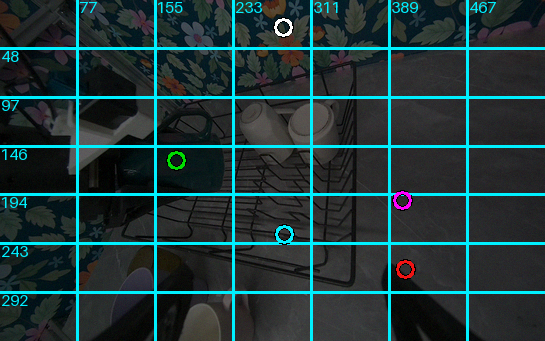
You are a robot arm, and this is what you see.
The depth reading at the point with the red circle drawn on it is 0.276 metres.
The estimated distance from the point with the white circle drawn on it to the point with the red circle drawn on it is 0.512 metres.
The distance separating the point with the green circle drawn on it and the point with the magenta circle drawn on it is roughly 0.338 metres.
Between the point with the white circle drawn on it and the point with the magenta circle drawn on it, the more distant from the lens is the point with the white circle drawn on it.
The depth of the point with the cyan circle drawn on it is 0.372 metres.
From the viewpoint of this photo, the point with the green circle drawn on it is 0.211 metres away.
